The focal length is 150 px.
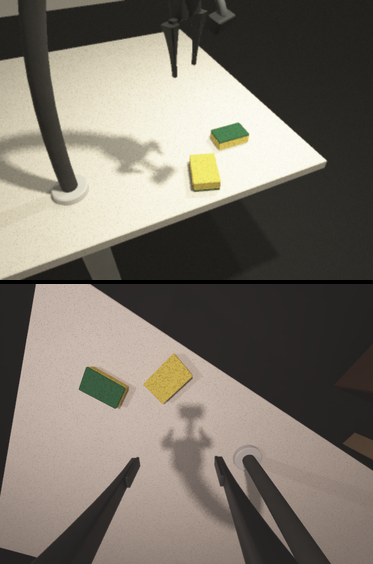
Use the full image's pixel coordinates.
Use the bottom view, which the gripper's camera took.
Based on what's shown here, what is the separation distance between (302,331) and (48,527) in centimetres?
183.0

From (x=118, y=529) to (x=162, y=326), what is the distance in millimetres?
1205

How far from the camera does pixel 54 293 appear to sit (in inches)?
13.25

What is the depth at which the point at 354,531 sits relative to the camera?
2.186ft

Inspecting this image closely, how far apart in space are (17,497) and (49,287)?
706mm

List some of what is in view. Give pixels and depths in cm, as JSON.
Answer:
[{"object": "sponge", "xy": [168, 379], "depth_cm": 37.7}]

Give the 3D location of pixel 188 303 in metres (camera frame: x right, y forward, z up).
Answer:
(0.010, 1.009, 0.802)

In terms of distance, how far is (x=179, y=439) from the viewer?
1.576 feet

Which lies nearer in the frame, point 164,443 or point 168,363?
point 168,363

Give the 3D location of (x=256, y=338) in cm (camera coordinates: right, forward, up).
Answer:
(50.7, 109.2, 61.6)

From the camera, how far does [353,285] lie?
0.98 meters

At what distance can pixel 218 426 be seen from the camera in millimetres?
465

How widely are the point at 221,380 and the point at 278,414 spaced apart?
20.3 centimetres

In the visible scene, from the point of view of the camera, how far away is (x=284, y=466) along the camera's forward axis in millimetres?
526

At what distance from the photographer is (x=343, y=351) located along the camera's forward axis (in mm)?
1131

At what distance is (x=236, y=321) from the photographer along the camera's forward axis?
1051 millimetres

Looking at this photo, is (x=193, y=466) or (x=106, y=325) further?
(x=193, y=466)

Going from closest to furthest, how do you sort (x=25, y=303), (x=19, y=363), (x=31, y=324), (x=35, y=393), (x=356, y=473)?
(x=31, y=324) < (x=35, y=393) < (x=356, y=473) < (x=25, y=303) < (x=19, y=363)
